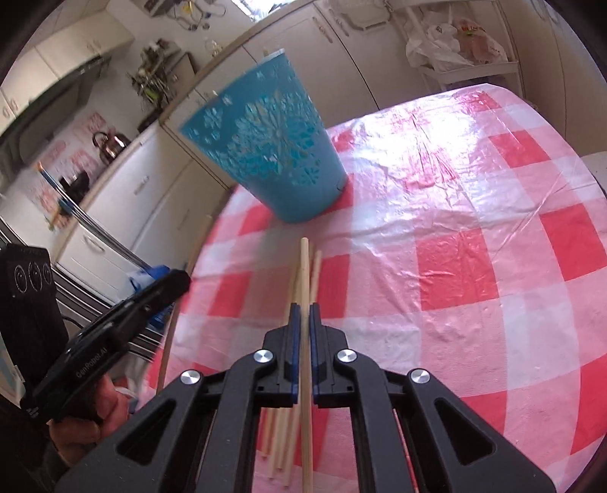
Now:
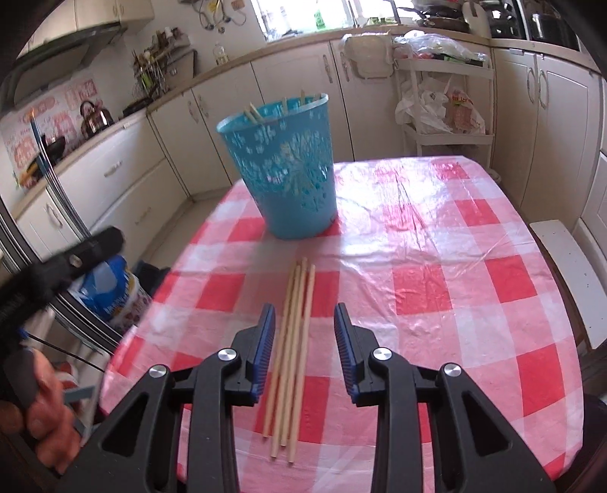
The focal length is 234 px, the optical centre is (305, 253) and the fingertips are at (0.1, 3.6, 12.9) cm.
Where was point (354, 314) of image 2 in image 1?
[365, 312]
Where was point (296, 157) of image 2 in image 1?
[259, 130]
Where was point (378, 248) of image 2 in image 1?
[396, 216]
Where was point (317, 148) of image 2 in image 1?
[284, 112]
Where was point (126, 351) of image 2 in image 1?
[155, 364]
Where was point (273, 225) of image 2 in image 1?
[274, 209]
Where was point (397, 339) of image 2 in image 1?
[419, 347]
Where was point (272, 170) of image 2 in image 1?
[240, 152]
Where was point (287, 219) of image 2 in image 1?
[284, 200]
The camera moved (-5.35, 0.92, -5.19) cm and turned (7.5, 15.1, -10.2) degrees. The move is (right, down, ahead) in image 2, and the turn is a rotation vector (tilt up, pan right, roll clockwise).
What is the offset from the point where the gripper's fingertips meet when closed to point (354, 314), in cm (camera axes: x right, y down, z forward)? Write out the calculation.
In image 1: (365, 312)
Lens distortion: small
With the camera's turn undone = (365, 312) rotated by (-7.5, -15.1, 10.2) degrees = (289, 348)
Shift in x = 289 − 354 = -65 px
Pixels from centre = 289 − 305 = -16 px
Depth = (focal length × move right − pixels from centre × move ahead) / shift = (234 × (-5.35) − (-16) × (-5.19)) / (-65) = (-1251.9 − 83.04) / (-65) = -1334.94 / (-65) = 20.5 cm
Right of the camera ≈ 4.5 cm
Down from the camera ≈ 5.5 cm
From the fingertips = (right, down, depth) − fingertips = (4.5, 5.5, 20.5) − (0.1, 3.6, 12.9) = (4.4, 1.9, 7.6) cm
If I closed now, would that point be between the fingertips? no
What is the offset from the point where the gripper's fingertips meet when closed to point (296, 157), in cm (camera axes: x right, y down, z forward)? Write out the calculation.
In image 1: (259, 130)
Lens distortion: significant, but it mostly cancels in the depth
With the camera's turn undone = (259, 130) rotated by (-7.5, -15.1, 10.2) degrees = (216, 148)
Shift in x = 216 − 296 = -80 px
Pixels from centre = 216 − 305 = -89 px
Depth = (focal length × move right − pixels from centre × move ahead) / shift = (234 × (-5.35) − (-89) × (-5.19)) / (-80) = (-1251.9 − 461.91) / (-80) = -1713.81 / (-80) = 21.4 cm
Right of the camera ≈ -0.9 cm
Down from the camera ≈ -9.4 cm
From the fingertips = (right, down, depth) − fingertips = (-0.9, -9.4, 21.4) − (0.1, 3.6, 12.9) = (-1.0, -13.0, 8.5) cm
If I closed now, would that point be between the fingertips? no
